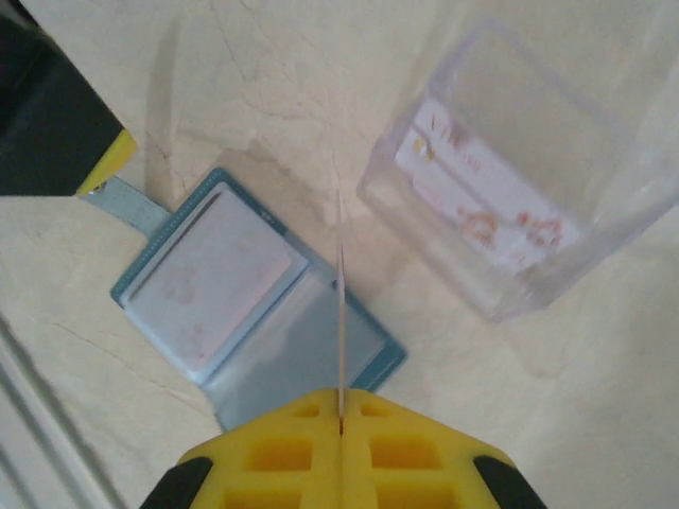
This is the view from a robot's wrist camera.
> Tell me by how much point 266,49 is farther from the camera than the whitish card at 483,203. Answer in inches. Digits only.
2.1
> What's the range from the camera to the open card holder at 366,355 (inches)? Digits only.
8.1
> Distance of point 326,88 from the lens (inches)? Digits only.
9.5
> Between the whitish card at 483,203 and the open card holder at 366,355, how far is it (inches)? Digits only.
3.6
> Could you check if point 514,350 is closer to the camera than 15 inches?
yes
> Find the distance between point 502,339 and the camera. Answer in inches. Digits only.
8.6
